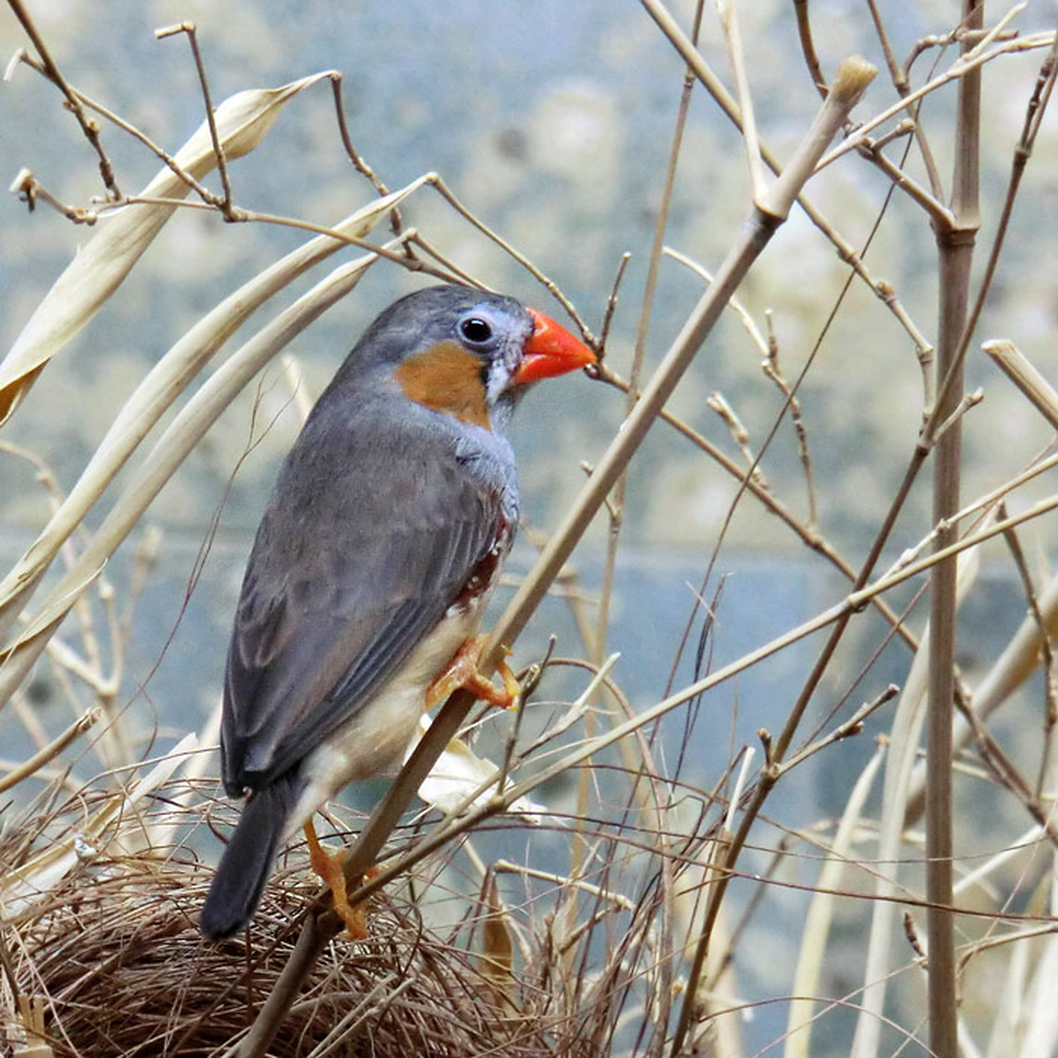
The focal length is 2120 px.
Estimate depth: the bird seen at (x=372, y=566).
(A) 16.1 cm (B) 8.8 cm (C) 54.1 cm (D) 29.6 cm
D
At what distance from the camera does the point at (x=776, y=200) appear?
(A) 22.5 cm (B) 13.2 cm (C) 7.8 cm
A
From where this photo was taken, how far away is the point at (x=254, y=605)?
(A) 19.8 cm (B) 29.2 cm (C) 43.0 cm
B
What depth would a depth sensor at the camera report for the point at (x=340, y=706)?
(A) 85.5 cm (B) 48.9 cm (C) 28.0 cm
C
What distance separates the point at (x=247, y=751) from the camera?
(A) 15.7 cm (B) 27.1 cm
B
